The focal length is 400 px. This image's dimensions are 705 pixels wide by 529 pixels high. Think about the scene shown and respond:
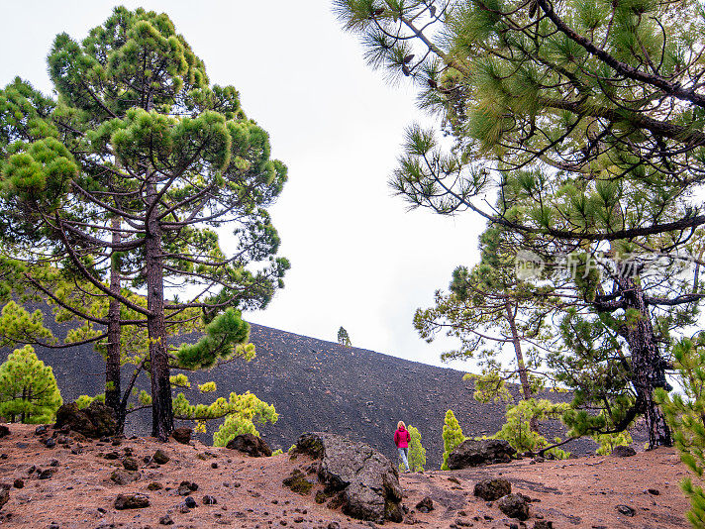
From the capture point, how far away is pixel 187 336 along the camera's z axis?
25.8 metres

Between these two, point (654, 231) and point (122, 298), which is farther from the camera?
point (122, 298)

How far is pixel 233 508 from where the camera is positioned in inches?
134

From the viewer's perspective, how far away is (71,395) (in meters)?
17.6

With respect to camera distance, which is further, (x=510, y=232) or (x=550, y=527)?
(x=510, y=232)

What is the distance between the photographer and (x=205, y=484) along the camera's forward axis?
4.07 meters

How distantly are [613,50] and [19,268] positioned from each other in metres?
8.17

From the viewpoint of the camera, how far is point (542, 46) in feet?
10.7

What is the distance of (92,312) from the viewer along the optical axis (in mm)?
8015

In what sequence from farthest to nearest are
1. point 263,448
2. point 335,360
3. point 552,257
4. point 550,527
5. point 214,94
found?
point 335,360 > point 214,94 > point 263,448 > point 552,257 > point 550,527

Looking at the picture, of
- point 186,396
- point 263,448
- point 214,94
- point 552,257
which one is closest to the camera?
point 552,257

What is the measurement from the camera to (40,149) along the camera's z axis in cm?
455

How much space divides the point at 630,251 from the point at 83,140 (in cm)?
877

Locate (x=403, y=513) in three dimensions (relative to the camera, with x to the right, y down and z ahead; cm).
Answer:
(48, 239, 384)

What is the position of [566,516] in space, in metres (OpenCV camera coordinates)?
(2.15, 2.53, 4.08)

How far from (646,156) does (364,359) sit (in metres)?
26.2

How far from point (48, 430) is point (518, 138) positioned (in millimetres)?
7223

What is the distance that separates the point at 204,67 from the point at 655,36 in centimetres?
855

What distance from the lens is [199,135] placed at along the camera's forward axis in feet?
16.8

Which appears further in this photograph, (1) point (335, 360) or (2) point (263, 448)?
(1) point (335, 360)

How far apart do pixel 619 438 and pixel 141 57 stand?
44.8ft

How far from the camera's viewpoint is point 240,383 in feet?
73.1

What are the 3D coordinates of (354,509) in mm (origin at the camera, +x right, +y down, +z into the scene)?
(18, 2200, 3577)
